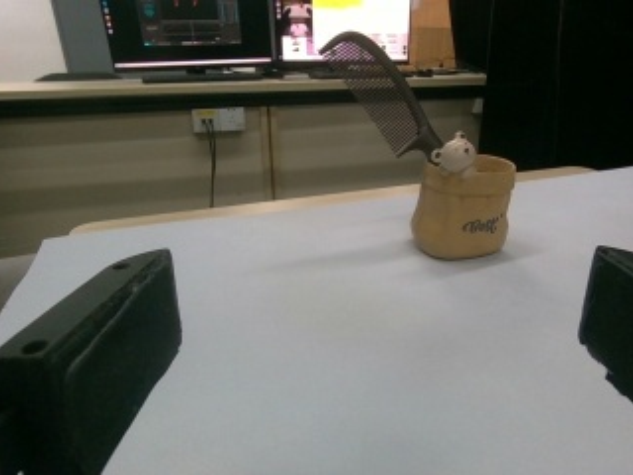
- depth at the wall socket located at (218, 119) (centimeters): 143
- Euclidean distance the wall socket located at (218, 119) to point (485, 28) (centimeters): 105
- the long counter located at (214, 90) depth from viewpoint (centimeters): 140
- point (204, 153) distance from viewpoint (centimeters): 149
- closer one (point (628, 42), point (410, 392)): point (410, 392)
- point (277, 194) compared to point (74, 48), nearer: point (277, 194)
- point (616, 299) z distance from camera (centimeters): 8
